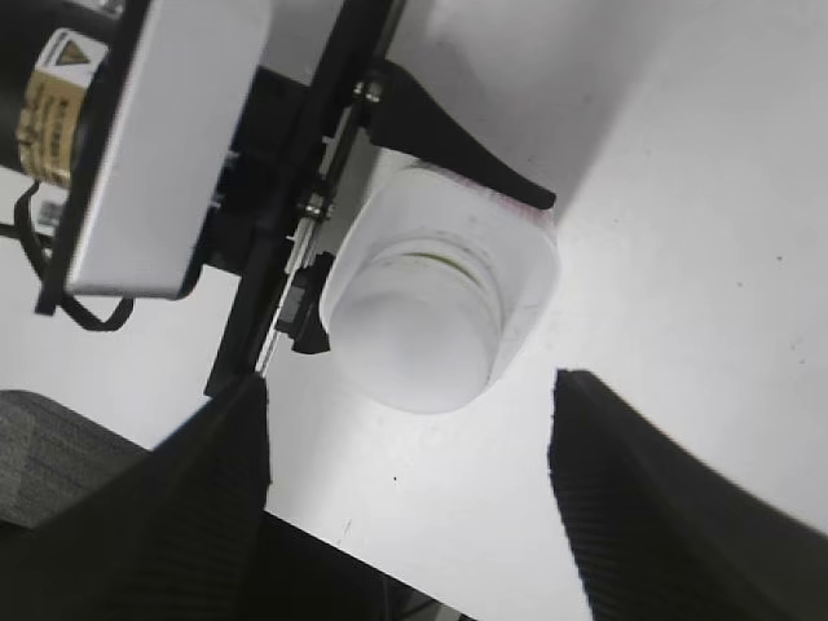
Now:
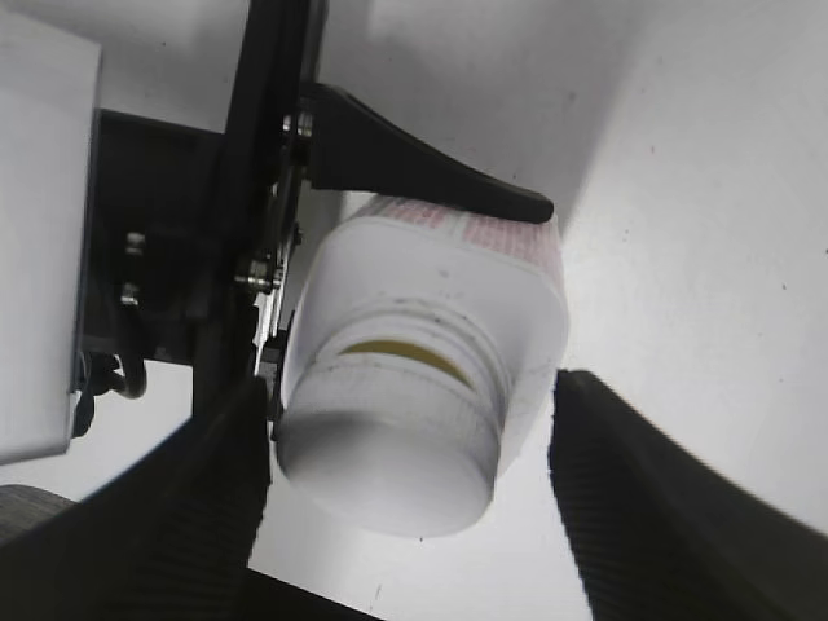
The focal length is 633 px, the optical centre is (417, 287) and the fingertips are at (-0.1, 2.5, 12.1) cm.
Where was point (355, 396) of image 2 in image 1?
[404, 282]
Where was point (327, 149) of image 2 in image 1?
[388, 115]
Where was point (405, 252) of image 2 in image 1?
[447, 197]
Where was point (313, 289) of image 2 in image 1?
[366, 218]
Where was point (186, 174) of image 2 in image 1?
[276, 112]
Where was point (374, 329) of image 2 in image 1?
[420, 246]
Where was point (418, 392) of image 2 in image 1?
[453, 286]
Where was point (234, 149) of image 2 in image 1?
[314, 101]
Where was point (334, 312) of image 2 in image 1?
[385, 234]
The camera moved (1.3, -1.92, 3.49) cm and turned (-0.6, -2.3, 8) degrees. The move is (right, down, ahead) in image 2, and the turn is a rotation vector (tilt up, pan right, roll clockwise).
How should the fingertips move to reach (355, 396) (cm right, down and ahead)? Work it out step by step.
Same point in image 1: (404, 282)
Lens distortion: small
Corrected for the turn = (404, 282) rotated by (0.6, 2.3, -8) degrees = (428, 275)
Shift in y = 275 − 396 = -121 px
Pixels from centre = 275 − 287 = -12 px
Depth = (focal length × move down − pixels from centre × move ahead) ÷ shift = (633 × (-1.92) − (-12) × 3.49) ÷ (-121) = (-1215.36 − (-41.88)) ÷ (-121) = -1173.48 ÷ (-121) = 9.7 cm
Right of the camera = (x − centre x) × depth ÷ focal length = (355 − 417) × 9.7 ÷ 633 = -1.0 cm
Down from the camera = (y − centre y) × depth ÷ focal length = (396 − 287) × 9.7 ÷ 633 = 1.7 cm
From the fingertips = (right, down, depth) − fingertips = (-1.0, 1.7, 9.7) − (-0.1, 2.5, 12.1) = (-0.9, -0.8, -2.4) cm
If I closed now, would that point be between the fingertips? maybe
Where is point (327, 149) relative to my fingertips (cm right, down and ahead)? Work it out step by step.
Same point in image 1: (388, 115)
Lens distortion: small
Corrected for the turn = (388, 115) rotated by (0.6, 2.3, -8) degrees = (389, 112)
Shift in x = 389 − 327 = 62 px
Pixels from centre = 389 − 417 = -28 px
Depth = (focal length × move right − pixels from centre × move ahead) ÷ shift = (633 × 1.3 − (-28) × 3.49) ÷ 62 = (822.9 − (-97.72)) ÷ 62 = 920.62 ÷ 62 = 14.8 cm
Right of the camera = (x − centre x) × depth ÷ focal length = (327 − 417) × 14.8 ÷ 633 = -2.1 cm
Down from the camera = (y − centre y) × depth ÷ focal length = (149 − 287) × 14.8 ÷ 633 = -3.2 cm
From the fingertips = (right, down, depth) − fingertips = (-2.1, -3.2, 14.8) − (-0.1, 2.5, 12.1) = (-2.0, -5.7, 2.7) cm
If I closed now, would that point be between the fingertips? no
